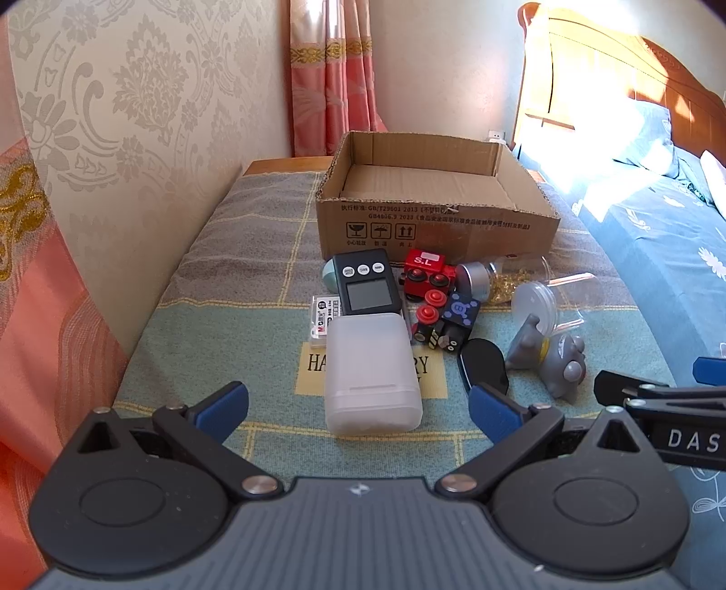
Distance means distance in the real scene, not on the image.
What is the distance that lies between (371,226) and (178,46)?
34.4 cm

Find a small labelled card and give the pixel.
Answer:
(325, 315)

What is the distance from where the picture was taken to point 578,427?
7.9cm

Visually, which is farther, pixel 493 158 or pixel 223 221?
pixel 493 158

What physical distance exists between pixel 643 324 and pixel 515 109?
1.451 m

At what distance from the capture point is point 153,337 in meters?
0.290

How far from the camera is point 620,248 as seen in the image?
0.671 metres

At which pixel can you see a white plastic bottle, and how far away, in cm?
(370,368), 22.4 cm

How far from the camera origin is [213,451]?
69 mm

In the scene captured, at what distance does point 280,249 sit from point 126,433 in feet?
1.070

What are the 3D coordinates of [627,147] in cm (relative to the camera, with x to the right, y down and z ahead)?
(116.7, -67.8, 98.9)

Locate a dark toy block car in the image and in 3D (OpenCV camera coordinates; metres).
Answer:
(448, 320), at (0.075, 0.013, 0.271)

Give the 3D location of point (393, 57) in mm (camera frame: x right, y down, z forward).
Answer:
(154, -1066, 1172)

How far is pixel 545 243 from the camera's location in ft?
1.039

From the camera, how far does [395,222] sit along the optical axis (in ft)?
1.046

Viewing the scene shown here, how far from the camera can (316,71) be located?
30.51 inches

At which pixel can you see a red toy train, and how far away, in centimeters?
(426, 272), 31.4 centimeters

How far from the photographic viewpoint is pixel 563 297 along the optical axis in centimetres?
32.3

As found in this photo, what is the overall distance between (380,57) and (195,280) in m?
1.353

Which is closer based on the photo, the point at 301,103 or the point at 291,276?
the point at 291,276

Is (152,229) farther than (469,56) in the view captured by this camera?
No

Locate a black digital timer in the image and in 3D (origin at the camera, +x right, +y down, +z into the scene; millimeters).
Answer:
(367,283), at (9, -19, 302)
